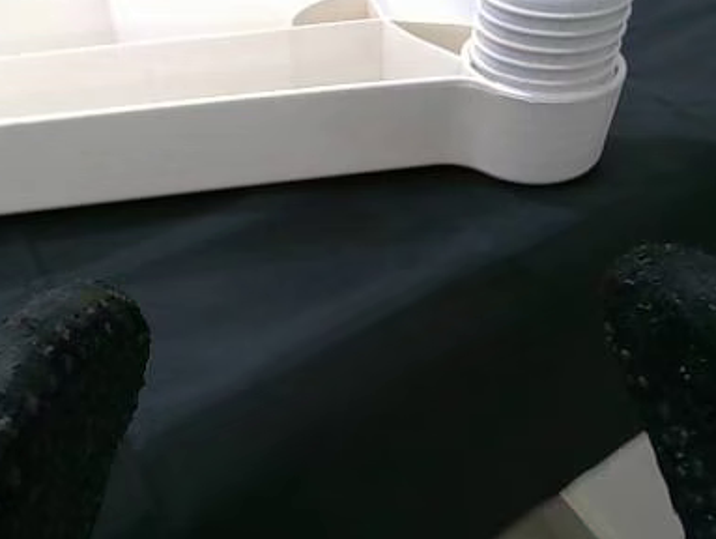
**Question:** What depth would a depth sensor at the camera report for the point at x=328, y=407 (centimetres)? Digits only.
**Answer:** 20.7

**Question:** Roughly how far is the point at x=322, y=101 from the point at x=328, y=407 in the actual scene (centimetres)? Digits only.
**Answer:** 10.0

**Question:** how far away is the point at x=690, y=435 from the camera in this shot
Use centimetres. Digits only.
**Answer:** 8.3

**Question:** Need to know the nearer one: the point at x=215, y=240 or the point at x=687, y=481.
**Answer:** point at x=687, y=481

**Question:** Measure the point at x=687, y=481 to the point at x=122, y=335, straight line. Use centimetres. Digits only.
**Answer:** 6.6

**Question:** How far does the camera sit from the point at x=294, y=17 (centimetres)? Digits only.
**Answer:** 29.0

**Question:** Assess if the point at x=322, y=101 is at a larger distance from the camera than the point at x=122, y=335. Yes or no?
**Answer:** Yes.

